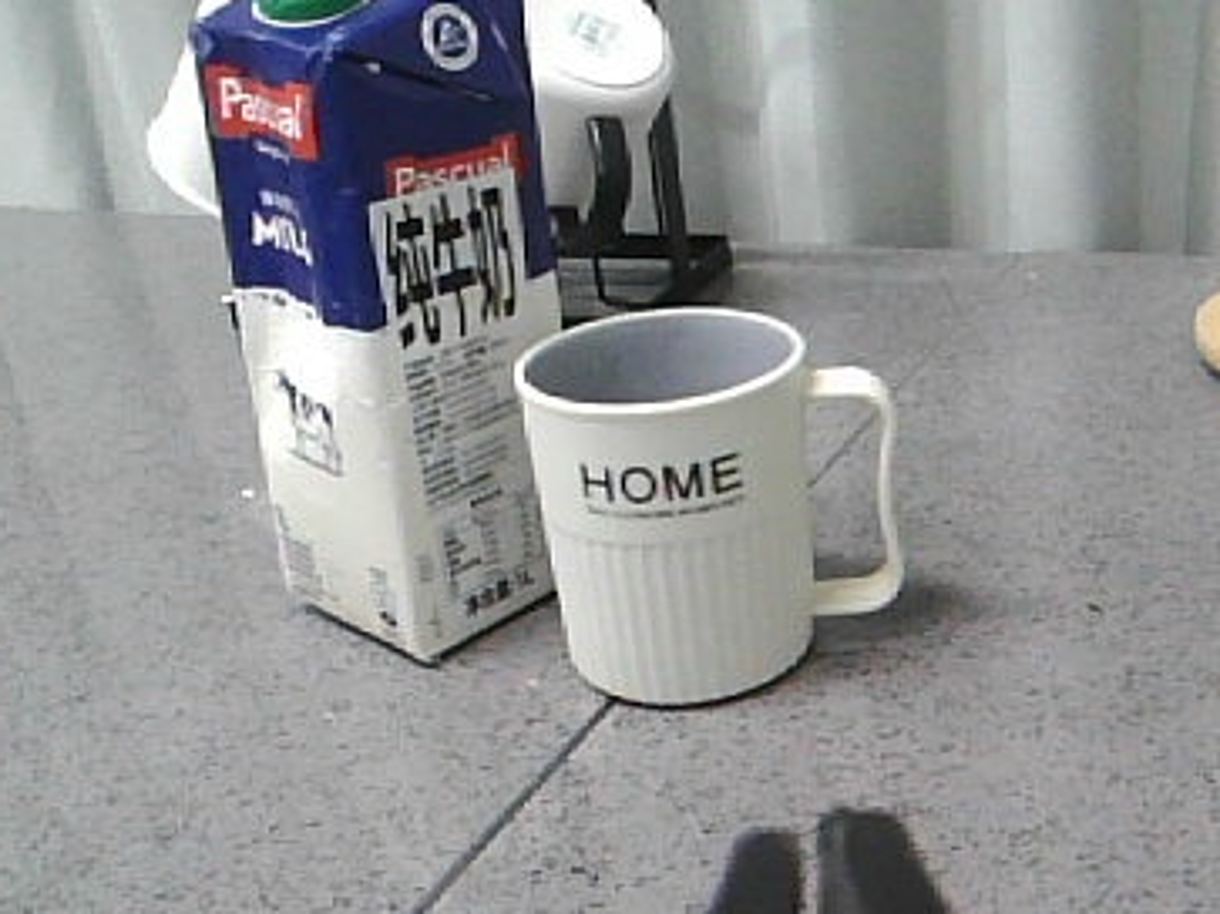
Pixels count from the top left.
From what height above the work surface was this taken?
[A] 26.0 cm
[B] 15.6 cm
A

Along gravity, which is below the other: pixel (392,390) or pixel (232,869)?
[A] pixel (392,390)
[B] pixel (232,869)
B

